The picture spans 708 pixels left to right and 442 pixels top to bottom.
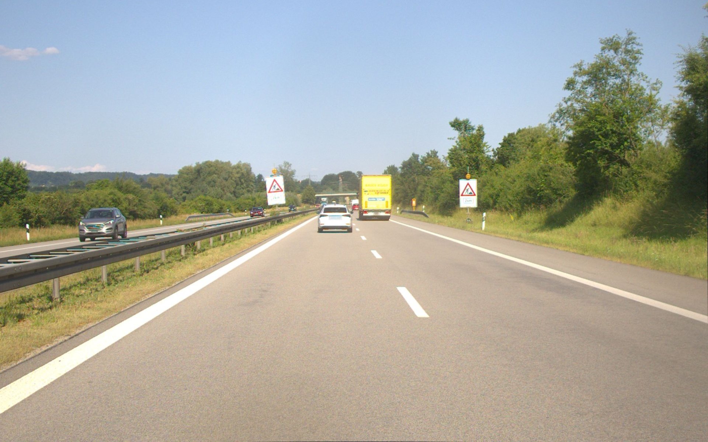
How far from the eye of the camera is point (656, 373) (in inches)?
442

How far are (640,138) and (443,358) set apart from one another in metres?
46.1

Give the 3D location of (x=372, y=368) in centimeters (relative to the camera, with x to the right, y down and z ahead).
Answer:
(19, 139, 1162)

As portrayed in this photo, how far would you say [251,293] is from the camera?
2055cm

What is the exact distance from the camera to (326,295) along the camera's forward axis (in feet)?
65.2

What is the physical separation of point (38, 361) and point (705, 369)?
618cm

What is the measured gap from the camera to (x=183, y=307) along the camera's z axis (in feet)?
58.2

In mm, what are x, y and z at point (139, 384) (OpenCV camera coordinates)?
(-1747, 1374, 10383)

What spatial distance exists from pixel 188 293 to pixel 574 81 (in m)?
39.6

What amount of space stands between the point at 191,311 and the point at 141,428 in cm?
869

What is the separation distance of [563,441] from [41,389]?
4.29 metres

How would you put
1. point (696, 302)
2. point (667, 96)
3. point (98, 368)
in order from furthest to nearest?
point (667, 96), point (696, 302), point (98, 368)

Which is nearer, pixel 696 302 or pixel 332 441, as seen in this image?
pixel 332 441

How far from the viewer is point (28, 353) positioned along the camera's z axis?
485 inches

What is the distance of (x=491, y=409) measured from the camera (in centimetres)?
925

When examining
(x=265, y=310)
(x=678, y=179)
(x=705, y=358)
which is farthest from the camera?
(x=678, y=179)

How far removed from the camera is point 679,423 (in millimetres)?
8710

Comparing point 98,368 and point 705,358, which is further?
point 705,358

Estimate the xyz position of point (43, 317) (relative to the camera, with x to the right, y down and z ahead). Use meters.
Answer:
(-3.86, 1.26, 15.82)

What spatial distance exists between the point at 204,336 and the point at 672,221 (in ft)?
109

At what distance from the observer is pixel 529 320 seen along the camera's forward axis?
53.5 ft

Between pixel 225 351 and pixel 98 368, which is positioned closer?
pixel 98 368

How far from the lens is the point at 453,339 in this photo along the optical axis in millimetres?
13936
